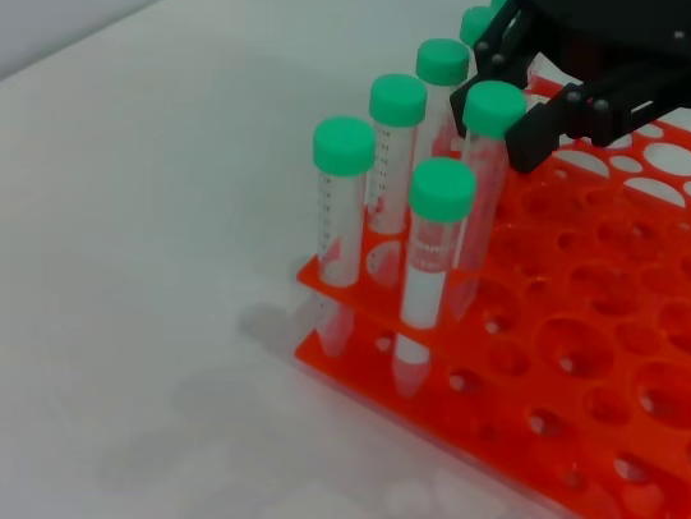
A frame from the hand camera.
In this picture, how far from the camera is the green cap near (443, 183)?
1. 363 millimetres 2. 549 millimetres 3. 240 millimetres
3. 240 millimetres

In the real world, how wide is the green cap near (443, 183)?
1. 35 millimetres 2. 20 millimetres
2. 20 millimetres

